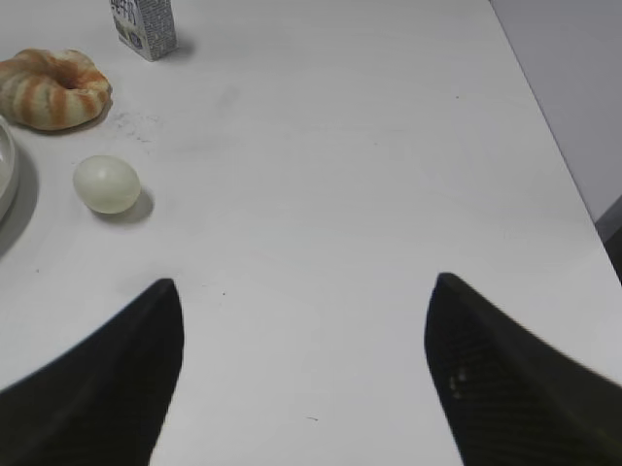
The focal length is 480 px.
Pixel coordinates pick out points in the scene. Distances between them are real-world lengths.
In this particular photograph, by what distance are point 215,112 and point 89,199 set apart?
0.552 feet

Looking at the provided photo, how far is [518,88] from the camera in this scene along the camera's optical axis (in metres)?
0.529

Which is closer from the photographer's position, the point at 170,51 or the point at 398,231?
the point at 398,231

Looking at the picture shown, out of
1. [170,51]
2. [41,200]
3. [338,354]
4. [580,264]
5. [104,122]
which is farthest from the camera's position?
[170,51]

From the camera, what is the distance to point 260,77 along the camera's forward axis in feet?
1.783

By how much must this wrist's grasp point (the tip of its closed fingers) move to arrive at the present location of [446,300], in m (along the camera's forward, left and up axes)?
(-0.012, -0.032, 0.006)

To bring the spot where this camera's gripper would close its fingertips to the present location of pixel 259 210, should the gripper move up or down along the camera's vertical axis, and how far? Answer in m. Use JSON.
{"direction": "up", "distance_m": 0.030}

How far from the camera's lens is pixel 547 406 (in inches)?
2.82

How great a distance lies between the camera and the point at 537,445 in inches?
2.91

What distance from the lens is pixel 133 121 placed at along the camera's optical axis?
49.9 cm

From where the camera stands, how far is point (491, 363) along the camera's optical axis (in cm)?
9.0

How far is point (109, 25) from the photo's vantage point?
1.970 ft

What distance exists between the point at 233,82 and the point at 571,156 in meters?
0.358

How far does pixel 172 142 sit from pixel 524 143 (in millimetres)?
350

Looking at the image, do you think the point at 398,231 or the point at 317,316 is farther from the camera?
the point at 398,231

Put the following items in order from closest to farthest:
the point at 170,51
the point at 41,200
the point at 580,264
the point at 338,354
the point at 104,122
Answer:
the point at 338,354 → the point at 580,264 → the point at 41,200 → the point at 104,122 → the point at 170,51

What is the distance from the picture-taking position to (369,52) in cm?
57.2

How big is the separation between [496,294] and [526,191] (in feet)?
0.387

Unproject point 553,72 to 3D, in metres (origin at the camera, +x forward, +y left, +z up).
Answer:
(0.497, -0.248, 0.148)

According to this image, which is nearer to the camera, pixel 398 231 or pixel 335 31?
pixel 398 231

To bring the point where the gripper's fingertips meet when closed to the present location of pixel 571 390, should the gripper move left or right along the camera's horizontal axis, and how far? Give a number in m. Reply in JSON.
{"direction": "right", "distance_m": 0.041}

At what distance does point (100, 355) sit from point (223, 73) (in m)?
0.508

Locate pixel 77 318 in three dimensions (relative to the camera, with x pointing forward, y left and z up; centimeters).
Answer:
(37.1, 18.2, -8.0)

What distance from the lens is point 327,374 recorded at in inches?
13.36

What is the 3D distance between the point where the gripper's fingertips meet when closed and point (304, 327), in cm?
24.7

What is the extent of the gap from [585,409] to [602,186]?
40.9 cm

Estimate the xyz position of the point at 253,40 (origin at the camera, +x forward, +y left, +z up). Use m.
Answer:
(0.587, 0.074, 0.215)
